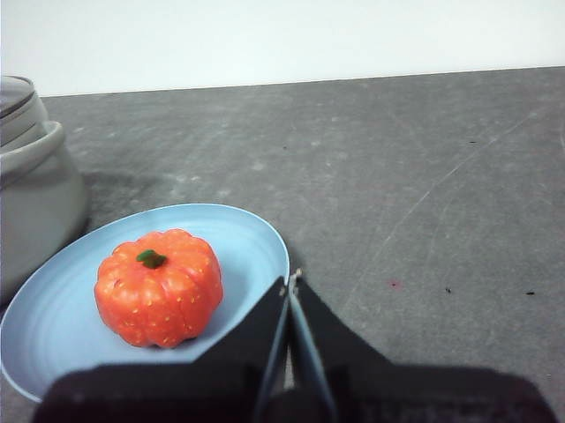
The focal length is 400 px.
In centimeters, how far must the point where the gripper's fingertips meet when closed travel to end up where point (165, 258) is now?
14.5

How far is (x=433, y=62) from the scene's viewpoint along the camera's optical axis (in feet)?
2.257

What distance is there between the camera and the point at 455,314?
0.265m

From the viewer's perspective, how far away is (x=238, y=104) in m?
0.682

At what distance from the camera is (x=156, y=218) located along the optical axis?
36.8 cm

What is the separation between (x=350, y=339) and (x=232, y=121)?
1.840 feet

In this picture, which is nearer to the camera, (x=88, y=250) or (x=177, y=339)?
(x=177, y=339)

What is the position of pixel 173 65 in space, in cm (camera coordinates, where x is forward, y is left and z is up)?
(78.4, 22.8, 28.5)

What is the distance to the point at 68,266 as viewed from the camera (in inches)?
12.88

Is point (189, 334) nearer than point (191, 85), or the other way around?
point (189, 334)

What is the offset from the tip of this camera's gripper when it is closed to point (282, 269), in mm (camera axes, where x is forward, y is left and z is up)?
(162, 5, -18)

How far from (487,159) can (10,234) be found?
17.35 inches

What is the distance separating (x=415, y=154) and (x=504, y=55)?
35.0 cm

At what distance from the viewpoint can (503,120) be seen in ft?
1.645

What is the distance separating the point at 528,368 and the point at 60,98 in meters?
0.937

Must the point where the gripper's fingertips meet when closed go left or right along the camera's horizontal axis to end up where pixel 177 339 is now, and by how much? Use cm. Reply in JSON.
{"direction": "left", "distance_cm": 7.0}

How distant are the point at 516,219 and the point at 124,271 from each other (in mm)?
307

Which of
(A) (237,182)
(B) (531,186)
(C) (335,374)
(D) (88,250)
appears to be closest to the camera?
(C) (335,374)

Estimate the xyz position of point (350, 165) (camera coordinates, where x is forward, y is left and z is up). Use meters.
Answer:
(0.451, -0.069, 0.051)

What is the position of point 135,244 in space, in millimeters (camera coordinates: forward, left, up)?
(273, 105, -24)

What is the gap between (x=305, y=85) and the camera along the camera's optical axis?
0.728 m

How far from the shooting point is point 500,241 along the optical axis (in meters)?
0.317

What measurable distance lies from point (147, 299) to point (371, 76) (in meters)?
0.615

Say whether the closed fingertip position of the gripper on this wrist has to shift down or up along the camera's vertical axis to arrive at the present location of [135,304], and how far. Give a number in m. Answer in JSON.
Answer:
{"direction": "down", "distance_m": 0.030}

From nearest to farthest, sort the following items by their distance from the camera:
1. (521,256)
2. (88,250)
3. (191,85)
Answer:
(521,256)
(88,250)
(191,85)

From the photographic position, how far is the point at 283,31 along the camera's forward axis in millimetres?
709

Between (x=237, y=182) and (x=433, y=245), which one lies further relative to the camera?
(x=237, y=182)
